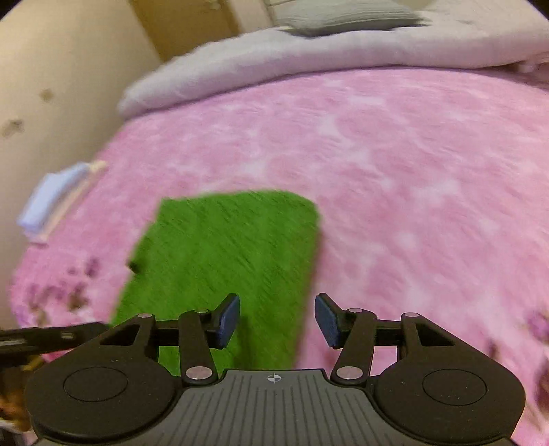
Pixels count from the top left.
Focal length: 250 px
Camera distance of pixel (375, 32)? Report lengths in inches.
around 18.9in
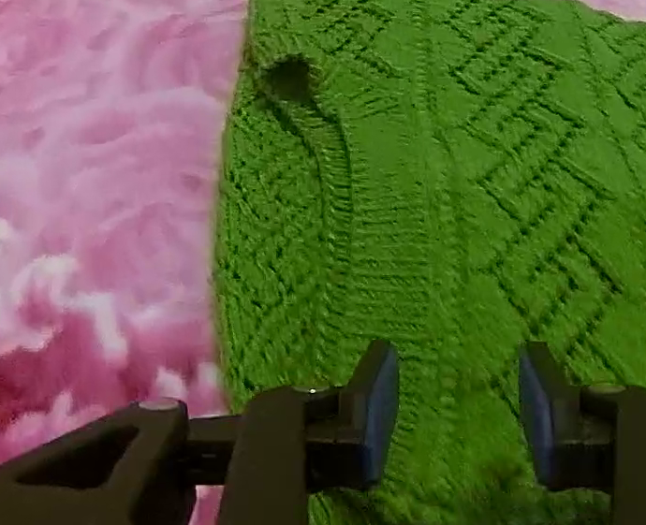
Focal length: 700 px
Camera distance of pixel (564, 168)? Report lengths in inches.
around 9.5in
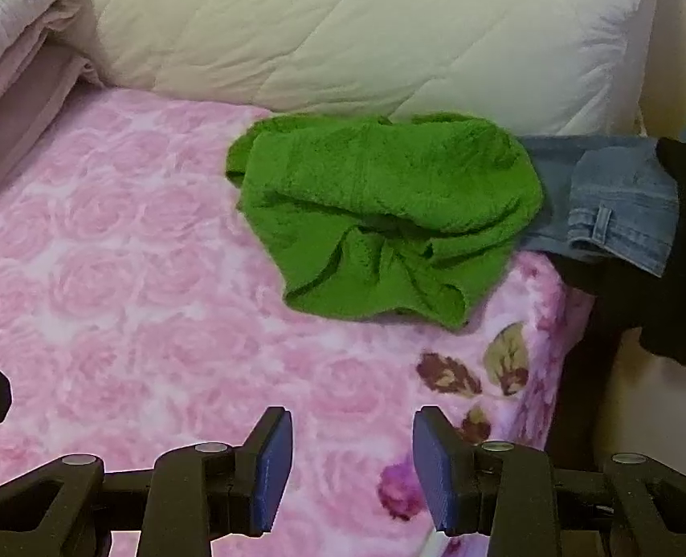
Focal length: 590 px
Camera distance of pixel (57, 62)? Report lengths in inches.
around 33.5in
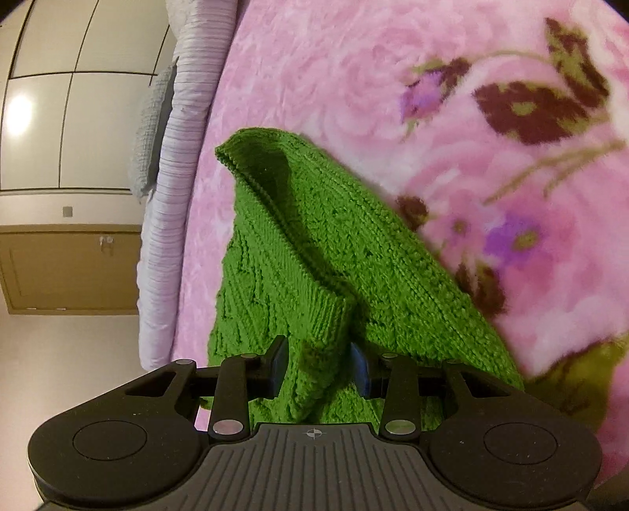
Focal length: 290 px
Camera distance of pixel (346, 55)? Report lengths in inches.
around 7.0in
